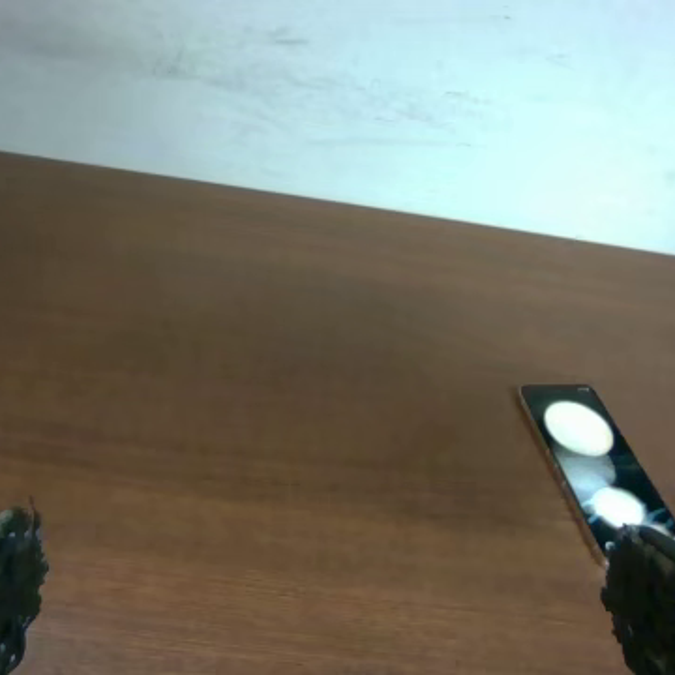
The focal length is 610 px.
Input: sideways move needed to align with the phone?
Output: Right 20.1 centimeters.
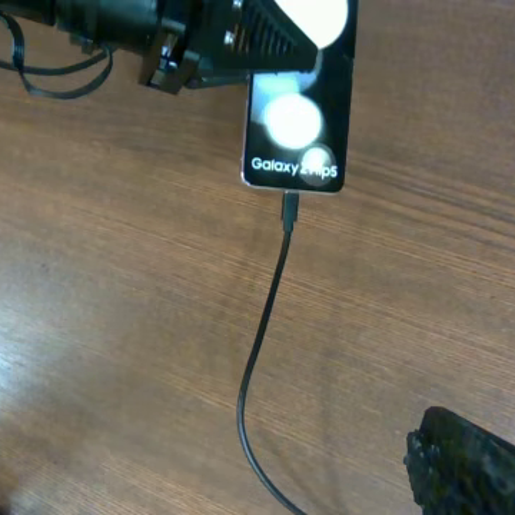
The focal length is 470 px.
Input: sideways move needed to align with the phone?
Output: Right 6.2 centimeters.
